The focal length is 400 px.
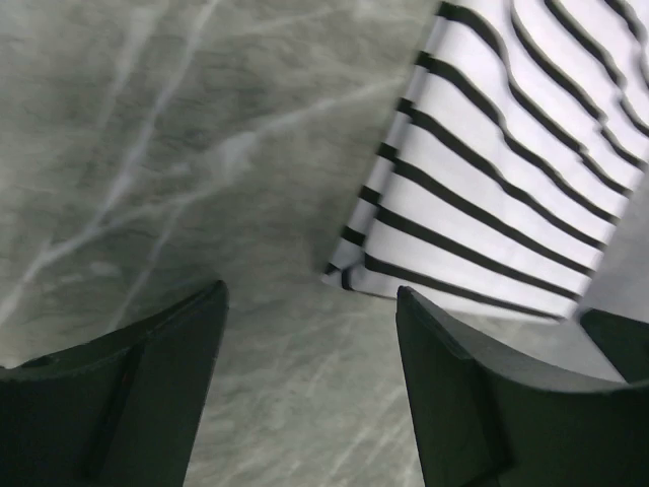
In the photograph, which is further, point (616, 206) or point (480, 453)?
point (616, 206)

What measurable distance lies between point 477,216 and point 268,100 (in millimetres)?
109

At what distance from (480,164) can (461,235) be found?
0.107 ft

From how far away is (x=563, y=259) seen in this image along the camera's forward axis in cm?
24.7

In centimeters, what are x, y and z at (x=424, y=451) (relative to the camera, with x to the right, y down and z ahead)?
(2.7, 5.6, 10.7)

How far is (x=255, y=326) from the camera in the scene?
0.551 feet

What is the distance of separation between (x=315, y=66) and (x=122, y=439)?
0.398 ft

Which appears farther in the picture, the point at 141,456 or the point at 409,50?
the point at 409,50

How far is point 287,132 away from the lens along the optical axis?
14.0 cm

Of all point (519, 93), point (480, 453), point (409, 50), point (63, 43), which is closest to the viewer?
point (480, 453)

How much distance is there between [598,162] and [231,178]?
217 millimetres

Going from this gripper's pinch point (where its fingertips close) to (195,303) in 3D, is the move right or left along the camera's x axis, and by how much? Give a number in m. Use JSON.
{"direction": "left", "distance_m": 0.033}

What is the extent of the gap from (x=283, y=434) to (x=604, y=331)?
216mm

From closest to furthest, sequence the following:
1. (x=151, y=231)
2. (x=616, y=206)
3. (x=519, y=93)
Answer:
(x=151, y=231)
(x=519, y=93)
(x=616, y=206)

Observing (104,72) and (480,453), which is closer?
(480,453)

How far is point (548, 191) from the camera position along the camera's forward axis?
212 mm

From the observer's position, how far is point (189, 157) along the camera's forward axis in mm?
126

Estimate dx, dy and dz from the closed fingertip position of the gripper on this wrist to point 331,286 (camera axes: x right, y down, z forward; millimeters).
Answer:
(10, 1, 32)

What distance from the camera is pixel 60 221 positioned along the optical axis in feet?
0.375

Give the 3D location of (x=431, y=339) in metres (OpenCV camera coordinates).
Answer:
(0.027, 0.023, 0.100)

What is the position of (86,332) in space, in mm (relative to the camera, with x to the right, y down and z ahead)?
(-79, 29, 132)

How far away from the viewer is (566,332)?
0.358m

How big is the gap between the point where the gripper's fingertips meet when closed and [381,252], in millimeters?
36

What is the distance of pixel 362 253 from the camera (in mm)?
163

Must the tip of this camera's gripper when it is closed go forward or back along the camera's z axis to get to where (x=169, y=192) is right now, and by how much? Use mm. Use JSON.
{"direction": "back", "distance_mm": 22}

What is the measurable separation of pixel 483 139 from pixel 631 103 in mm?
122

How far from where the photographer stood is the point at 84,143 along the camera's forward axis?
0.360 feet
